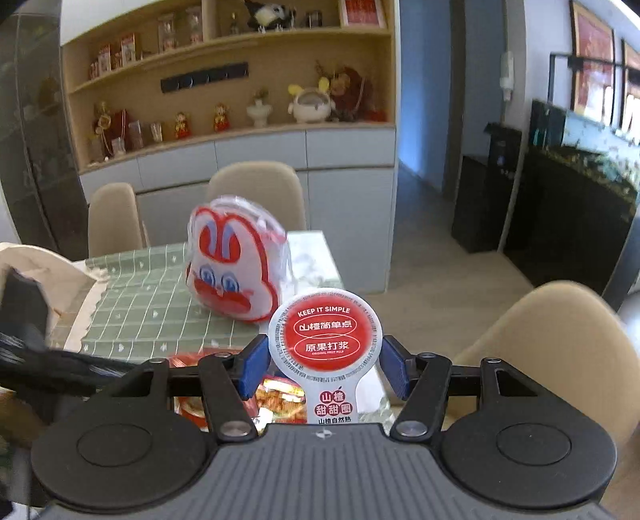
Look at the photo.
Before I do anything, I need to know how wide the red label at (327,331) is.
Approximately 4.2 centimeters.
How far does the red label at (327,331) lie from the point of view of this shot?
Approximately 14.1 centimeters.
